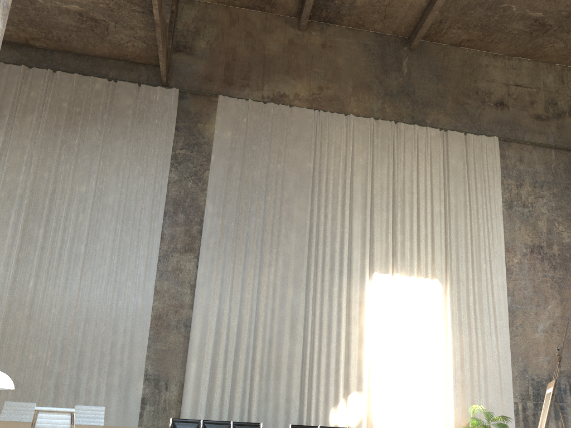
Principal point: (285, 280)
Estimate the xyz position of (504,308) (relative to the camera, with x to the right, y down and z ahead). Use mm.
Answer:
(5491, 709, 12295)

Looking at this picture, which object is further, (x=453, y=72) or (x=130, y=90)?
(x=453, y=72)

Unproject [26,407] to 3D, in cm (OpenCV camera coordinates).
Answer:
(-373, 183, 705)

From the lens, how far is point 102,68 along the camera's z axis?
12.2 m

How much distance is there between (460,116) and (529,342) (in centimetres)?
639

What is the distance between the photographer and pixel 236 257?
11399 millimetres

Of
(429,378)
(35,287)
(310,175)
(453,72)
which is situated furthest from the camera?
(453,72)

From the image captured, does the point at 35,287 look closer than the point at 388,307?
Yes

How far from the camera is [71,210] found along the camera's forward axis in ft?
36.4

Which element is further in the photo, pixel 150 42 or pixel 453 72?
pixel 453 72

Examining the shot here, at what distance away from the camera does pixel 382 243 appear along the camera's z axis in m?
12.1

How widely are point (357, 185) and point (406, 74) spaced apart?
12.8 feet

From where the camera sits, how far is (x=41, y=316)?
10412mm

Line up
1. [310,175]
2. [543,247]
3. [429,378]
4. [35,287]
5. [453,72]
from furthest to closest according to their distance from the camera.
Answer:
1. [453,72]
2. [543,247]
3. [310,175]
4. [429,378]
5. [35,287]

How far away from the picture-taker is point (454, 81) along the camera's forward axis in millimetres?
13908

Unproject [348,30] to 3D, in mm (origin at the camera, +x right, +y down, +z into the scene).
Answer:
(1755, -6979, 13710)

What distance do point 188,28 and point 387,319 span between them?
9.12 m

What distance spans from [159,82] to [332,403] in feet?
29.4

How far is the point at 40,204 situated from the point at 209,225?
3.77 meters

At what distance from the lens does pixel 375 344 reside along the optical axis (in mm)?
11455

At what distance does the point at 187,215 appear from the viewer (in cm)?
1165

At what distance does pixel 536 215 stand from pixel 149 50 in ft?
35.7

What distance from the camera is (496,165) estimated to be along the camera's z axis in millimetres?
13273
